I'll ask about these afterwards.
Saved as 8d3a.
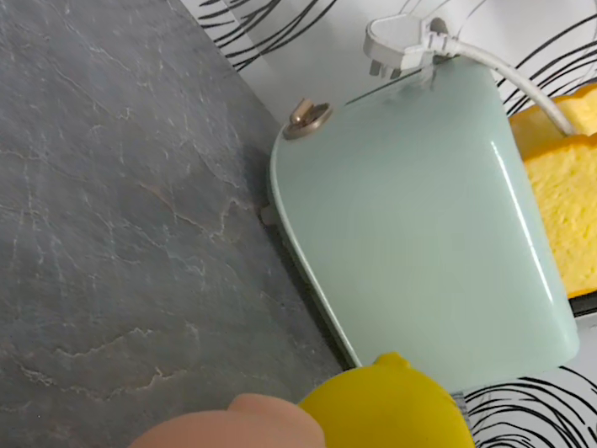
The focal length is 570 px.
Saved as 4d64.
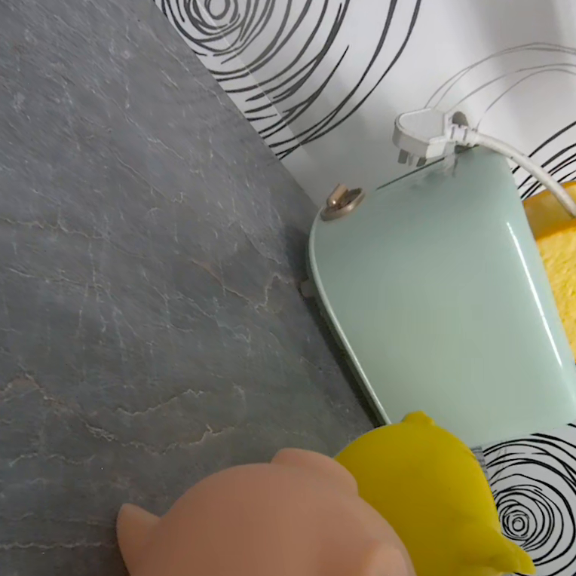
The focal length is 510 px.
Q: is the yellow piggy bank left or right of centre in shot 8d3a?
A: Right.
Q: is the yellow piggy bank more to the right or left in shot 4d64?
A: Right.
